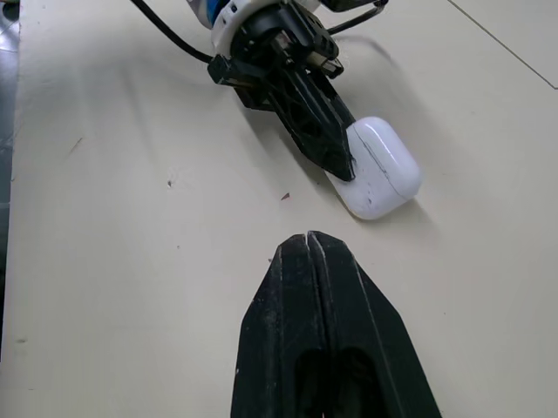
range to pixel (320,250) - 8 centimeters.
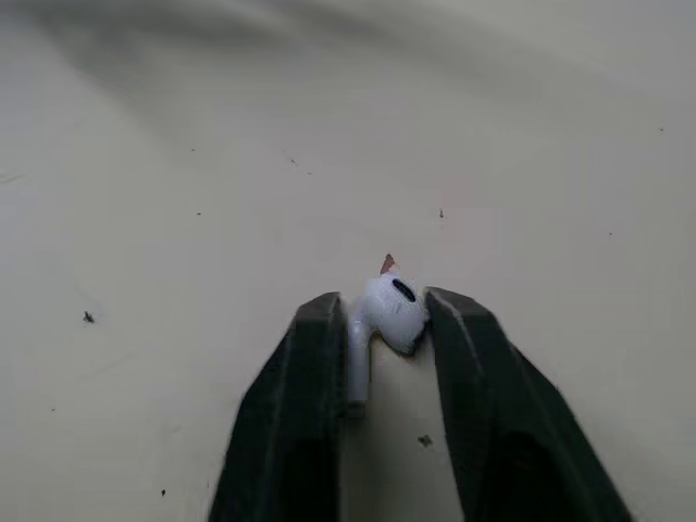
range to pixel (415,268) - 11 centimeters.
